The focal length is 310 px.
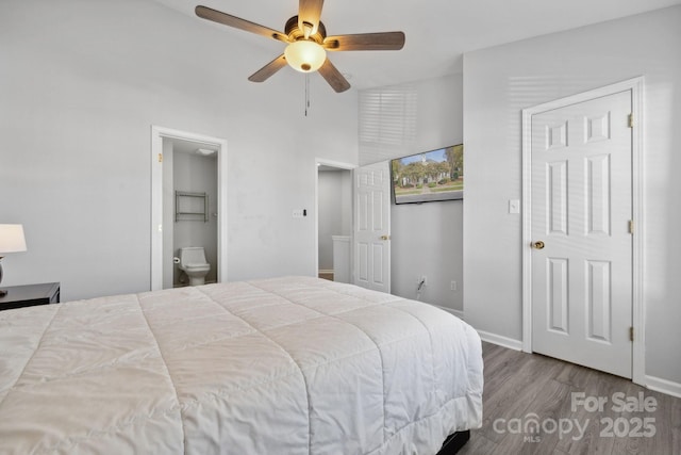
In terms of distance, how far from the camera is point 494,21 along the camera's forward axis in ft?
8.71

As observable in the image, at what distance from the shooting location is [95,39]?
8.30 feet

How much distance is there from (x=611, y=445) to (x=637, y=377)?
0.97 meters

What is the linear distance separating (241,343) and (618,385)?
8.82 feet

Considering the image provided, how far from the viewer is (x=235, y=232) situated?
331cm

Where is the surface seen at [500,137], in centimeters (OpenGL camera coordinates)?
(151, 85, -295)

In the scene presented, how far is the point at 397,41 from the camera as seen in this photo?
1.98m

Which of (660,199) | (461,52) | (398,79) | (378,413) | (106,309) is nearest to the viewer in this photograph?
(378,413)

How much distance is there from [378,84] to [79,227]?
3702mm

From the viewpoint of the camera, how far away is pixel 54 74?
2.37 metres

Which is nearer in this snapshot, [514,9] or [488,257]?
[514,9]

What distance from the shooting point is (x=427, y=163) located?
12.6 feet

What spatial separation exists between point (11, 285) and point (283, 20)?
3.04 m

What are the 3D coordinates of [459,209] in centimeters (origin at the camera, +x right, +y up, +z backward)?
(138, 21, -362)

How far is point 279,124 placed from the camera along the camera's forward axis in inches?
145

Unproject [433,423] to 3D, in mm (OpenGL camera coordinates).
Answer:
(376, -791, -1260)

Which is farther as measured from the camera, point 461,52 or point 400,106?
point 400,106

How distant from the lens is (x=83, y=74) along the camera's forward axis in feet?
8.12

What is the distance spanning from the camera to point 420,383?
3.95 ft

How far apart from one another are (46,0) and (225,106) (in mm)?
1425

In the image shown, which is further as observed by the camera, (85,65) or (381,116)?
(381,116)

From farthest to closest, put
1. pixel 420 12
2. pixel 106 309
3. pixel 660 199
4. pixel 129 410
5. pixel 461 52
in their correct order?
1. pixel 461 52
2. pixel 420 12
3. pixel 660 199
4. pixel 106 309
5. pixel 129 410

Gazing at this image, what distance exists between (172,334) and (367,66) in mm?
3611
